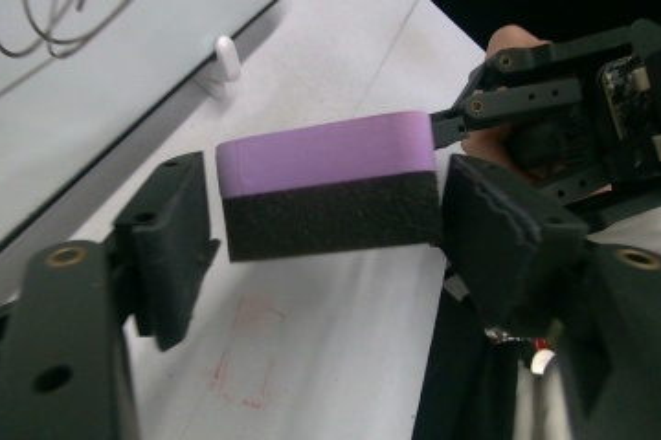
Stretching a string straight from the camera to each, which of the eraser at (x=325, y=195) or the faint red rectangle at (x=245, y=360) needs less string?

the eraser

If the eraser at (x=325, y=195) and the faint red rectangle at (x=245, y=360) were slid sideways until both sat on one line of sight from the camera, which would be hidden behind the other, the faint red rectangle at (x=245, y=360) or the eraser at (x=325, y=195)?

the faint red rectangle

